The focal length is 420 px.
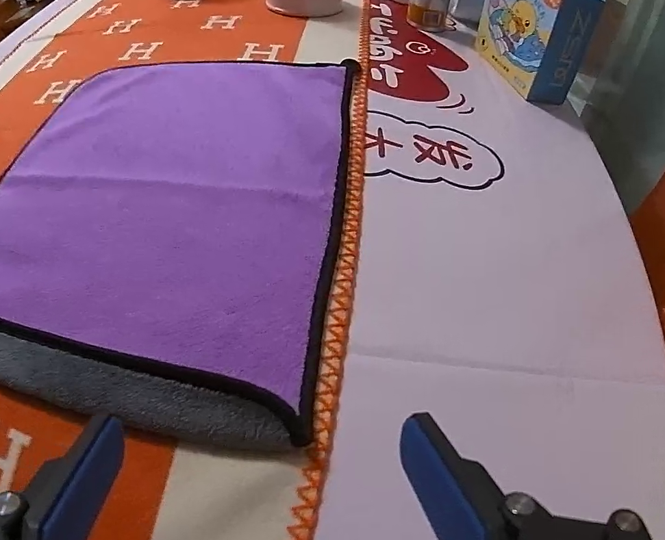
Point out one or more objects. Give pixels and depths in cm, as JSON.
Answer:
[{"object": "blue duck box", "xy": [534, 24], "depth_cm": 35.5}]

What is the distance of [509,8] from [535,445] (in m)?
0.442

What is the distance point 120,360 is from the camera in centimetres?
18.3

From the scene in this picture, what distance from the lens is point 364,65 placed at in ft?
1.325

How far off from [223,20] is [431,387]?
49.4 centimetres

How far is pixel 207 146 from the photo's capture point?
0.303 m

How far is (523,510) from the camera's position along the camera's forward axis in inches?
2.82

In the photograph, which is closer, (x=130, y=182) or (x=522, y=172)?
(x=130, y=182)

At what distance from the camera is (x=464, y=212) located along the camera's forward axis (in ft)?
0.972

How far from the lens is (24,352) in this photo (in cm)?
18.3

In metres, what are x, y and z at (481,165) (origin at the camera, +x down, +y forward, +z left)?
(-0.088, 0.331, -0.127)

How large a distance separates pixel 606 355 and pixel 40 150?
48.2 centimetres

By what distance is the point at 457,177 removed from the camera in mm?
318

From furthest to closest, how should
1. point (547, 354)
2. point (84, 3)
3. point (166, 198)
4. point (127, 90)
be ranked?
1. point (84, 3)
2. point (127, 90)
3. point (166, 198)
4. point (547, 354)

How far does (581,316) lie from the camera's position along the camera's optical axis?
258 mm

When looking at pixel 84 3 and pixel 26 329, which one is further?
pixel 84 3

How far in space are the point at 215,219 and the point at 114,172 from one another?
10.1 centimetres

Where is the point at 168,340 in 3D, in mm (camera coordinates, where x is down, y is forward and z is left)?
(38, 212, 89)
